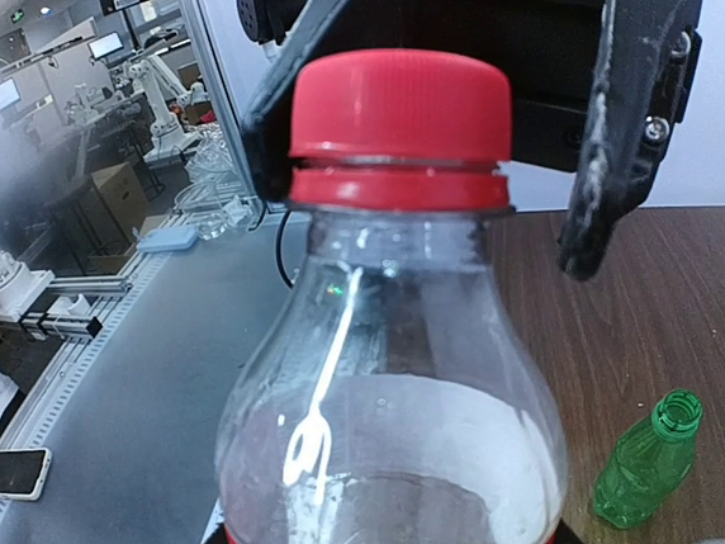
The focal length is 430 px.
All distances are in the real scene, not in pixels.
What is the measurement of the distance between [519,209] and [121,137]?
3600 millimetres

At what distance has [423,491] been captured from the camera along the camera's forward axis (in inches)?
2.15

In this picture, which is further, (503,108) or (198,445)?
(198,445)

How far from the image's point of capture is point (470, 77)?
0.05m

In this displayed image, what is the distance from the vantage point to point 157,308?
0.67m

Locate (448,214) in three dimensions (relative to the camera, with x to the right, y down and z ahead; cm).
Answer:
(1.1, -0.8, 5.7)

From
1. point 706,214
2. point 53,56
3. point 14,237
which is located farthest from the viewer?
point 53,56

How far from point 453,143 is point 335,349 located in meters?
0.03

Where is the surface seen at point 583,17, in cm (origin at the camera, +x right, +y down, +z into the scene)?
(5.5, -6.5, 8.5)

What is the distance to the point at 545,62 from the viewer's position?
0.324 feet

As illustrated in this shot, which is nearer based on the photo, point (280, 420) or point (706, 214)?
point (280, 420)

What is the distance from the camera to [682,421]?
0.638ft

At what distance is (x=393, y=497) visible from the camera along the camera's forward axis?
0.179 feet

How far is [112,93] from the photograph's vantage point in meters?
3.26

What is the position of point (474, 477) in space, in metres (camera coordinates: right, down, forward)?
(0.016, 0.030, 0.056)

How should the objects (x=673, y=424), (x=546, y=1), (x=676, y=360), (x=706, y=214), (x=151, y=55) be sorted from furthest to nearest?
(x=151, y=55) → (x=706, y=214) → (x=676, y=360) → (x=673, y=424) → (x=546, y=1)

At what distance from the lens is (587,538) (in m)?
0.28

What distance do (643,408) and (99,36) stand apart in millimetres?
4513

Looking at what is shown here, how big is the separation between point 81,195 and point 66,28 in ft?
7.52

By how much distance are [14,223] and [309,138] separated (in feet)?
11.55

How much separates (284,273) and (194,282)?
18.0 centimetres

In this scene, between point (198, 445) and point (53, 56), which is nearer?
point (198, 445)

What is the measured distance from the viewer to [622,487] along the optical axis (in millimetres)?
235
